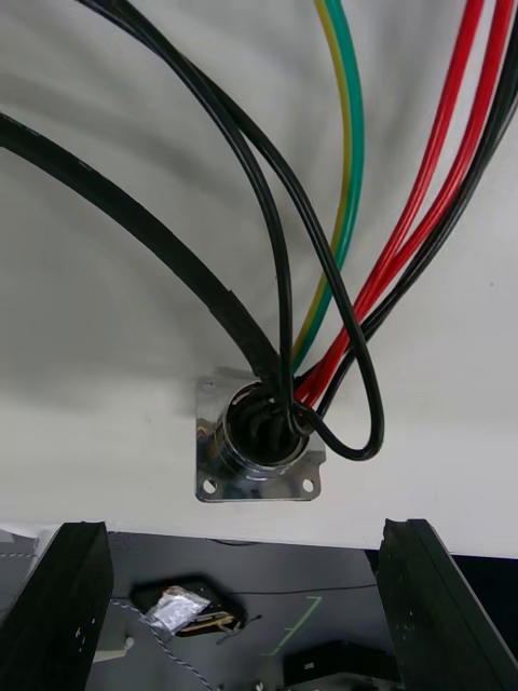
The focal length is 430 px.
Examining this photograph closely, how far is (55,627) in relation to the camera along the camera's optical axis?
82mm

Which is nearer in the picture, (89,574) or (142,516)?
(89,574)

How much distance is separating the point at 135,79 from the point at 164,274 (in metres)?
0.034

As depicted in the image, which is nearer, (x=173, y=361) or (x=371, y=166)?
(x=371, y=166)

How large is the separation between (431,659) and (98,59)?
125mm

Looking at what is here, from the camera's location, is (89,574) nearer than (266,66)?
No

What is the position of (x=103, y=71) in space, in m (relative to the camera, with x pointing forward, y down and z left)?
(0.062, -0.040, 0.023)

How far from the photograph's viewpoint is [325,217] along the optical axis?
78 millimetres

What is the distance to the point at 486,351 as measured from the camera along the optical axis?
99mm

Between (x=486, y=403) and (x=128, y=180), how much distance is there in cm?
10.1

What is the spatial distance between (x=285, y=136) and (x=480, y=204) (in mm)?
39

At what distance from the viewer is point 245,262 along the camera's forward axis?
3.29 inches

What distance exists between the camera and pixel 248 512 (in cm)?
14.5

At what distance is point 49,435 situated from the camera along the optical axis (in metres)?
0.115

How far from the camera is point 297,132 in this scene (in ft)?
0.223

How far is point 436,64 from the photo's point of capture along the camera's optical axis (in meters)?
0.063

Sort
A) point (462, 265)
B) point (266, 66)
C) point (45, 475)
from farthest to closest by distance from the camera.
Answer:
point (45, 475) → point (462, 265) → point (266, 66)

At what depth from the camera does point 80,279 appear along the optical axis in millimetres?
84

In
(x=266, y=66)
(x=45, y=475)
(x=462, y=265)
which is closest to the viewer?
(x=266, y=66)

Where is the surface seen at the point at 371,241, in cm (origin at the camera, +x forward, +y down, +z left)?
(8.2, -2.0, -2.3)

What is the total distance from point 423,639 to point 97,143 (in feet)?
0.382

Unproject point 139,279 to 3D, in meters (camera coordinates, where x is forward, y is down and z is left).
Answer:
(0.085, -0.013, 0.023)

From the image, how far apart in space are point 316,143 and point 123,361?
0.204 ft
